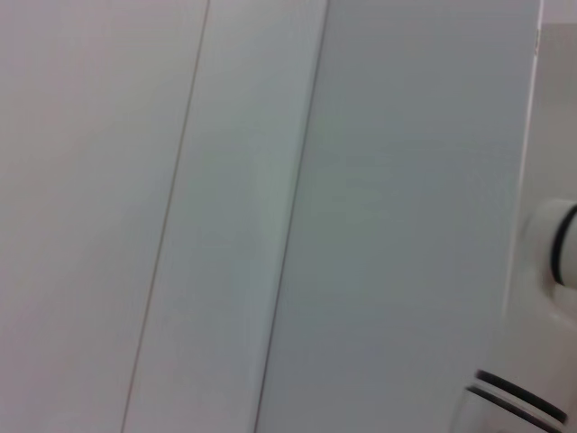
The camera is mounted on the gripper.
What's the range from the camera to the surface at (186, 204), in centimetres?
It's about 72.6 centimetres away.

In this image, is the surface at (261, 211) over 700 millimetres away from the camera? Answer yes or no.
Yes.

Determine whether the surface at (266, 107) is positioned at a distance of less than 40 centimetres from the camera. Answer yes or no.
No.

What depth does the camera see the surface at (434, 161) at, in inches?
The surface at (434, 161) sits about 37.7 inches away.

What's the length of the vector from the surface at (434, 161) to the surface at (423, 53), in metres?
Straight line: 0.202 metres.

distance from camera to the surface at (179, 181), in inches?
It's about 27.9 inches away.

